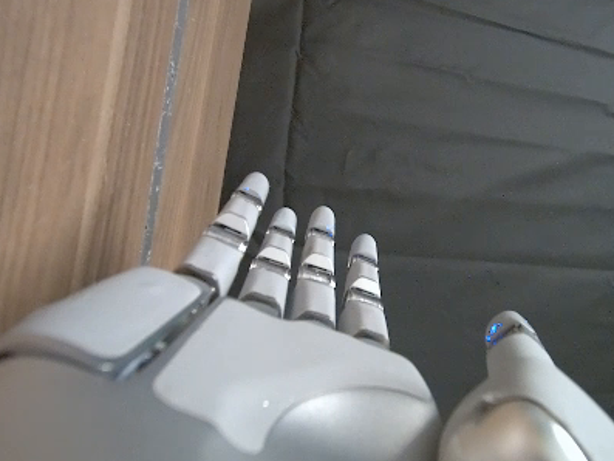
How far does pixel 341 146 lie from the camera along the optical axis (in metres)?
0.557

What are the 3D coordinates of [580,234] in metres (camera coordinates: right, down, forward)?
(0.524, 0.007, 0.601)

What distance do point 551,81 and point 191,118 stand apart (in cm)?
60.8

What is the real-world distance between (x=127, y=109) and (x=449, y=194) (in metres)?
0.504

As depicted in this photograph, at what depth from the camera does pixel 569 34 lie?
1.868 ft

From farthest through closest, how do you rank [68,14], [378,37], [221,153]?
[378,37]
[221,153]
[68,14]

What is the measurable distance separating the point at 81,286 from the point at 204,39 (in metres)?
0.243

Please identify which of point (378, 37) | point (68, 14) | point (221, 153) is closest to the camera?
point (68, 14)

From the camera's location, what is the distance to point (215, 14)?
361 millimetres

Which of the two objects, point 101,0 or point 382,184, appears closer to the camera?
point 101,0

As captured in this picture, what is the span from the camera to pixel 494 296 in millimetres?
597

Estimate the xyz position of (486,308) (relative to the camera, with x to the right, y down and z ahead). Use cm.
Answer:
(33.3, 13.4, 59.8)

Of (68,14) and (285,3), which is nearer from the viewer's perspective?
(68,14)

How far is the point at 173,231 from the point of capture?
0.338 metres

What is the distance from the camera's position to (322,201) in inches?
22.06

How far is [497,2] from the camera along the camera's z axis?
1.831ft

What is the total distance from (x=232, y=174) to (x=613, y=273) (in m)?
0.737

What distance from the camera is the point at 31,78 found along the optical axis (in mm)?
139

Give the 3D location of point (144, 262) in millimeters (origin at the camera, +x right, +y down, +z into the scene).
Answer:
(-122, 23, 278)

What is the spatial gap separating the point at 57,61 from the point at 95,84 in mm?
28

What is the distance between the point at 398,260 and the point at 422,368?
0.629 feet

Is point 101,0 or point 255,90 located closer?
point 101,0

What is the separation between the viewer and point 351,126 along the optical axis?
1.823 feet
